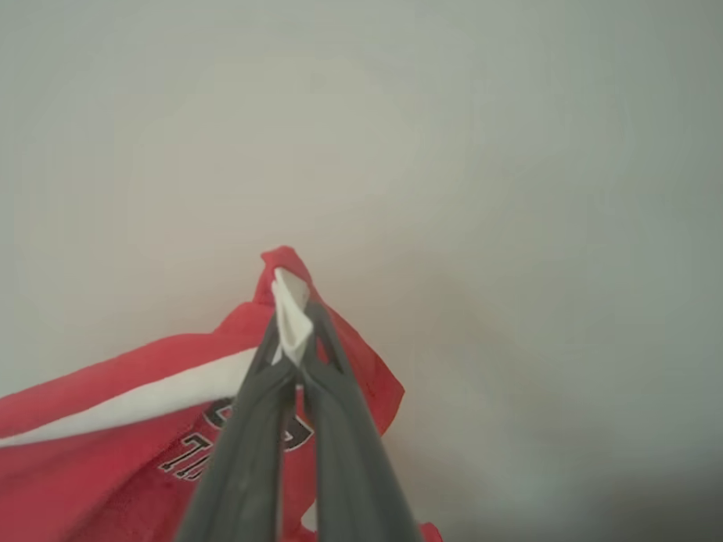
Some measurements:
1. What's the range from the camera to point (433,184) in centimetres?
24.5
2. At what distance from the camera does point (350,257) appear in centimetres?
29.2
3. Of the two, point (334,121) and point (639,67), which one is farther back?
point (334,121)
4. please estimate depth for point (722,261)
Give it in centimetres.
23.6
